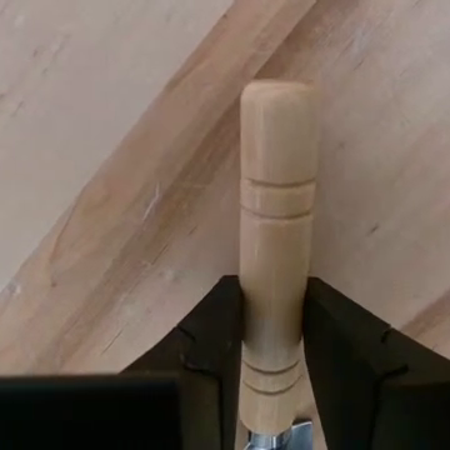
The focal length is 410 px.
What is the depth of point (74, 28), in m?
0.089
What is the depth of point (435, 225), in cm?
10.7
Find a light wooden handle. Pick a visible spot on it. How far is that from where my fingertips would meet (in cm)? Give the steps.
Where the fingertips would meet: at (273, 299), depth ~ 11.0 cm
Light wooden handle: at (278, 101), depth ~ 7.7 cm
Forward = object depth - fingertip depth = 7.7 - 11.0 = -3.3 cm
Right of the fingertips ~ -0.2 cm
Down from the fingertips ~ -4.3 cm
Straight-line distance = sqrt(forward**2 + right**2 + down**2) = sqrt((-3.3)**2 + (-0.2)**2 + (-4.3)**2) = 5.4 cm
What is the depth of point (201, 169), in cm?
10.1
